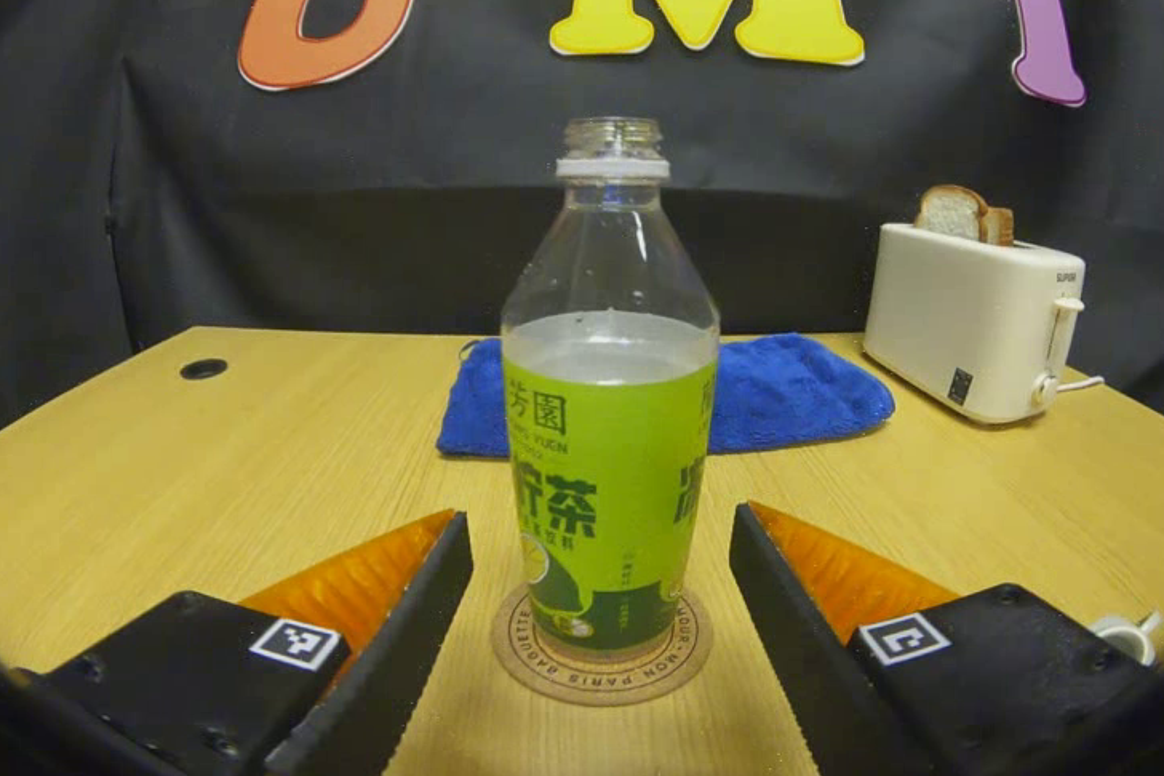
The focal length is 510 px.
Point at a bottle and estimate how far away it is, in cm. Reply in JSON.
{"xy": [606, 308], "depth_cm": 11.2}
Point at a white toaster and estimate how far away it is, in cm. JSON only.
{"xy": [976, 300], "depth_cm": 31.0}
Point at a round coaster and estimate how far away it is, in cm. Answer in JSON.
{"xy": [578, 680], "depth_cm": 13.4}
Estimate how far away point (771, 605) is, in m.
0.102
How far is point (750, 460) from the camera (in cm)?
29.6
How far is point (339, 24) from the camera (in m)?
0.454
